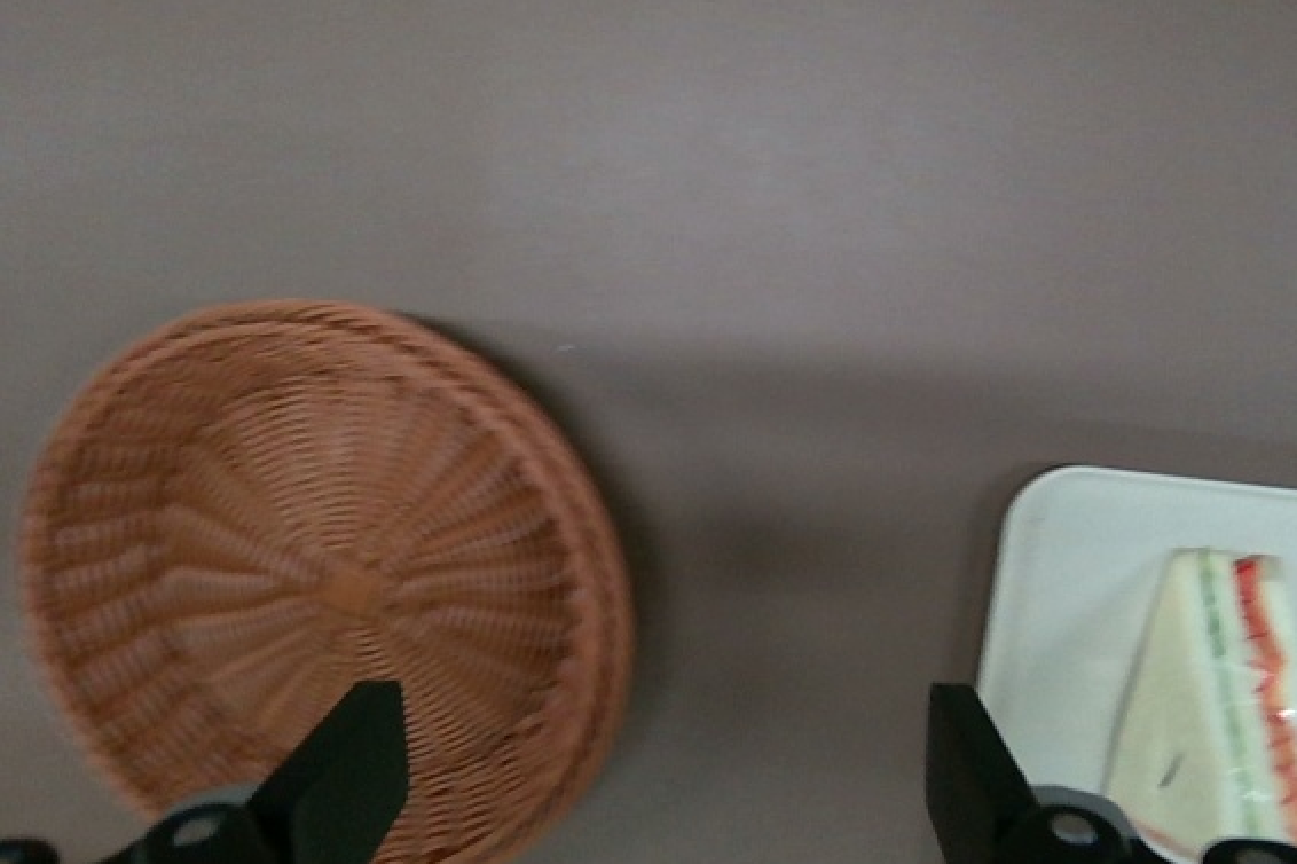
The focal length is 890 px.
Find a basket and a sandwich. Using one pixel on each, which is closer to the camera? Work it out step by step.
Basket: pixel (321, 580), depth ≈ 45.1 cm
Sandwich: pixel (1215, 697), depth ≈ 38.9 cm
Depths: 38.9 < 45.1
Answer: sandwich
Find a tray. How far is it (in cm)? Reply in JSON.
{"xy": [1080, 580], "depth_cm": 43.4}
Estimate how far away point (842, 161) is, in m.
0.412
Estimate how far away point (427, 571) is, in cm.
44.5
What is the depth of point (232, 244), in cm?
43.8
